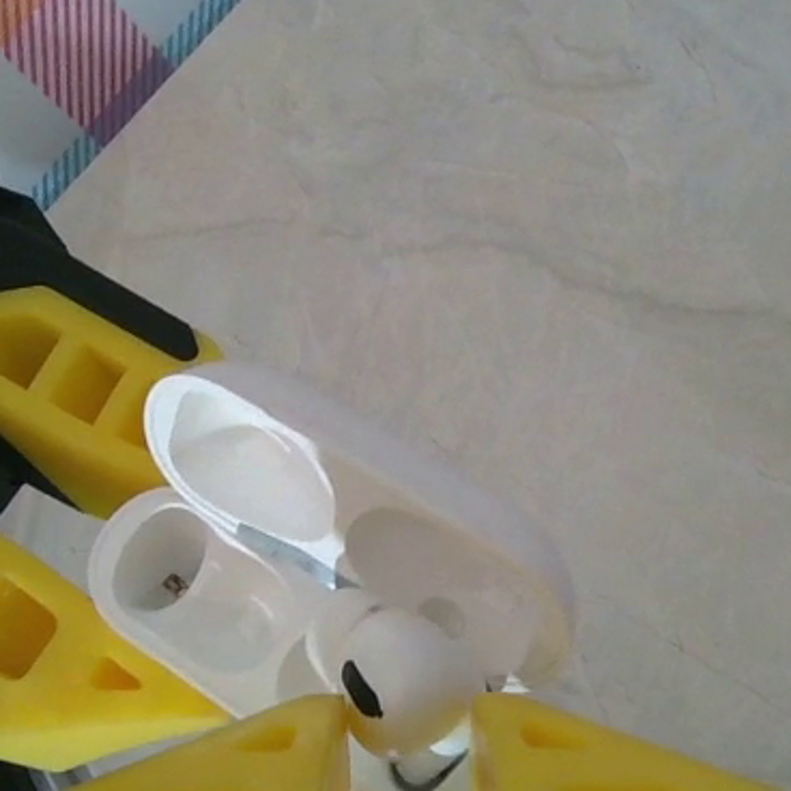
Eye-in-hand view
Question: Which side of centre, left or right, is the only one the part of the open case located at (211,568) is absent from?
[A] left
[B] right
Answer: B

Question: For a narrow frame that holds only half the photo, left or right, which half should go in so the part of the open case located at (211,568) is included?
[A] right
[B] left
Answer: B

